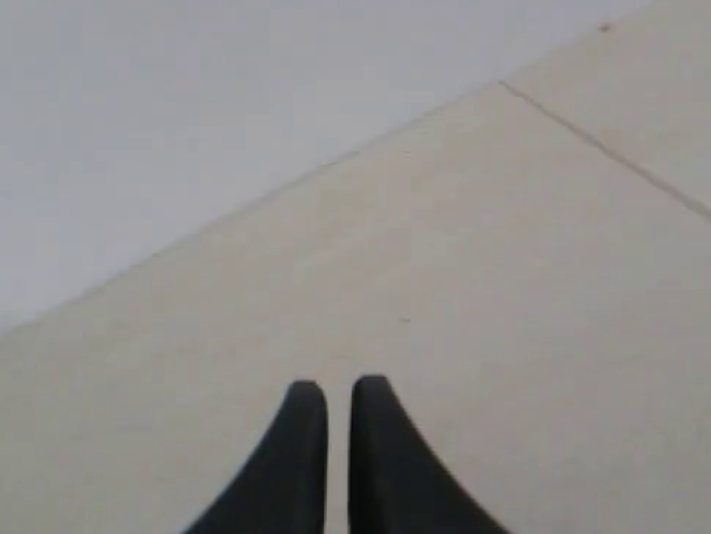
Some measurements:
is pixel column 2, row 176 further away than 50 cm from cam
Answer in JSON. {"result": false}
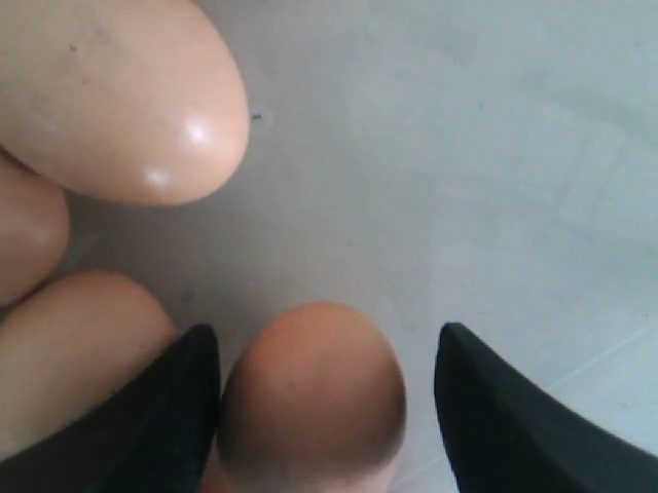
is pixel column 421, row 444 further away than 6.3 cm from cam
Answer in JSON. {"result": true}
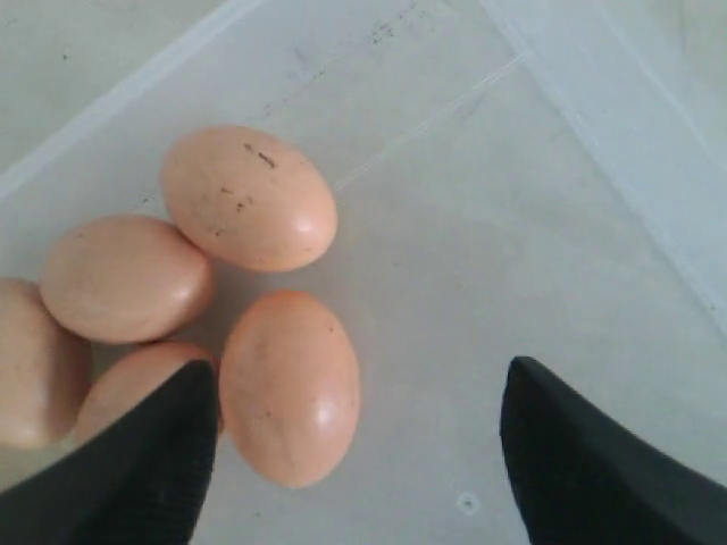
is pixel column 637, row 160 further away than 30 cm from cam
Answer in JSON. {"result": false}
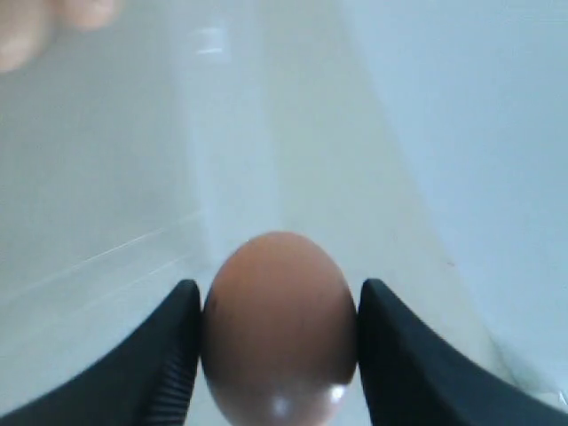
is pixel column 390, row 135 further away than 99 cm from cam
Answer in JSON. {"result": false}
